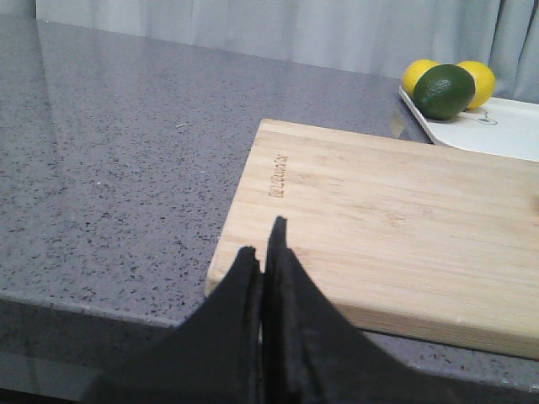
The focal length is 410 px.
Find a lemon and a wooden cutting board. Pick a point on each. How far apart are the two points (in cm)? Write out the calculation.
Lemon: pixel (483, 76), depth: about 56.6 cm
Wooden cutting board: pixel (416, 235), depth: about 25.5 cm
Gap in the image plane: about 26.8 cm
Depth gap = 56.6 - 25.5 = 31.1 cm
Distance = sqrt(gap in the image plane^2 + depth gap^2) = sqrt(26.8^2 + 31.1^2) = 41.1 cm
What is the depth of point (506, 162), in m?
0.389
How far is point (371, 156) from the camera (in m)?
0.360
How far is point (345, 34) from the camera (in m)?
0.733
